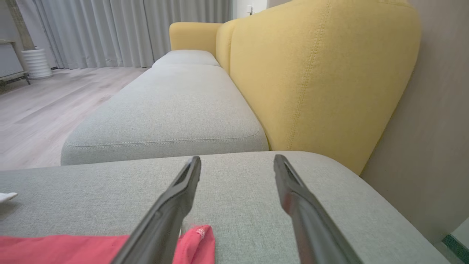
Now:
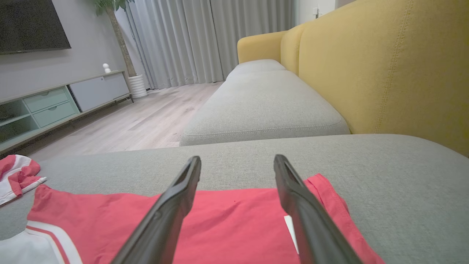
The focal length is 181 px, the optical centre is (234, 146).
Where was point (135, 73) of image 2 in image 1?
[33, 46]
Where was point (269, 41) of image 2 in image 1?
[204, 32]
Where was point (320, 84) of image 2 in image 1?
[246, 87]
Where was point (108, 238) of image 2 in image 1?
out of view
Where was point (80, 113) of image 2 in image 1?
out of view
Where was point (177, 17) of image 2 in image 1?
out of view
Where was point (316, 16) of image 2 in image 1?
[250, 14]
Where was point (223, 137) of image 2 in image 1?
[121, 149]
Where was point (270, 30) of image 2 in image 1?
[207, 19]
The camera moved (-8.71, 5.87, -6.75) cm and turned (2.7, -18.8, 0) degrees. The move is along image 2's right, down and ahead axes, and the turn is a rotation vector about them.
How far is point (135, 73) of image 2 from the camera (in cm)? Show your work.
Same point in image 1: (33, 46)
Lens distortion: too large to triangulate
Depth ≈ 309.1 cm
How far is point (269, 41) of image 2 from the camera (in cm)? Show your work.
Same point in image 1: (204, 32)
Lens distortion: small
Without the rotation = (204, 32) rotated by (-2.7, 18.8, 0) degrees = (264, 44)
Shift in x = 264 - 269 = -5 px, too small to triangulate
Depth ≈ 239.3 cm
